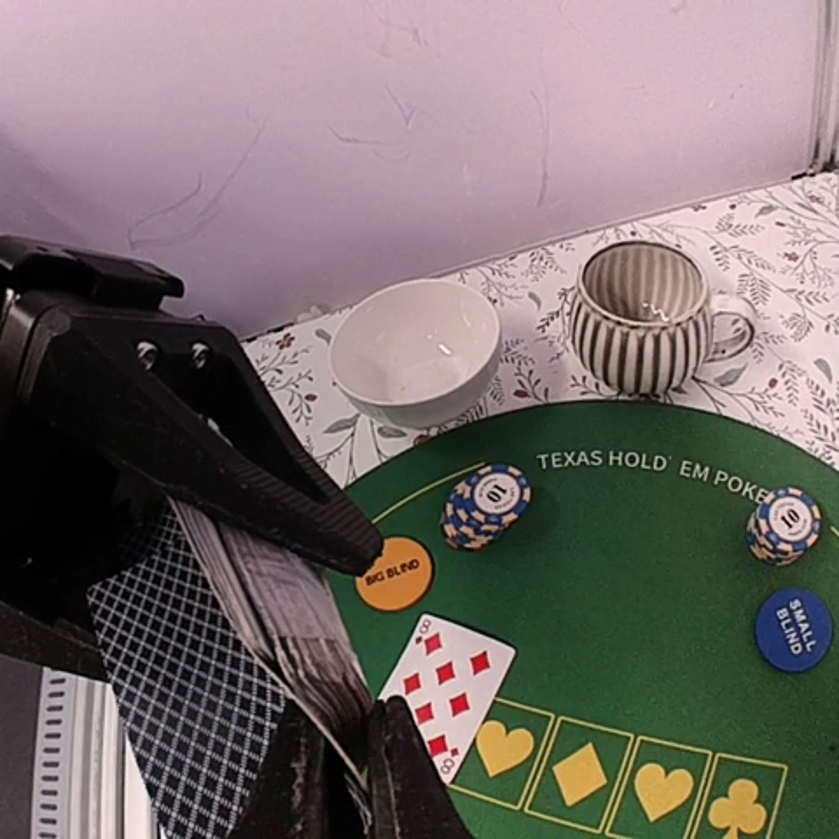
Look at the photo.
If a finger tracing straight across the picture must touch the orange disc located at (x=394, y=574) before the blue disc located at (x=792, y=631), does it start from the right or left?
Left

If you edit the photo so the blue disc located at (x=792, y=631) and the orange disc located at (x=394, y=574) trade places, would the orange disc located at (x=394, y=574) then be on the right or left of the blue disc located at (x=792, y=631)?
Right

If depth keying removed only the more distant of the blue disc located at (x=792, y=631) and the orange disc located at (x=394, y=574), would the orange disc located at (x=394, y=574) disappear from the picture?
Yes

